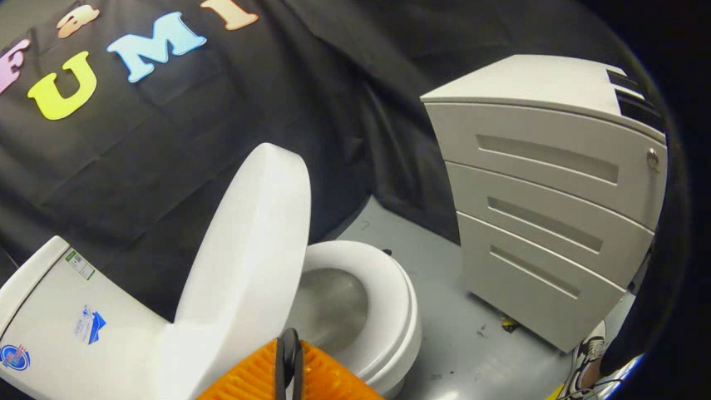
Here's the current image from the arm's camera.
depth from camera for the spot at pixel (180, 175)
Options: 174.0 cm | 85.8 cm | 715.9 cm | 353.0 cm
85.8 cm
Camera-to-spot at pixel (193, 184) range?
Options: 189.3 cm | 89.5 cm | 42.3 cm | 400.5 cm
89.5 cm
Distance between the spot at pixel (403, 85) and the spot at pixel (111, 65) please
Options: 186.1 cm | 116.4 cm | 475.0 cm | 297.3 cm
116.4 cm
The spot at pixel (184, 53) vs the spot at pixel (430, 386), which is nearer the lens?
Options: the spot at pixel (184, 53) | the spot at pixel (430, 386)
the spot at pixel (430, 386)
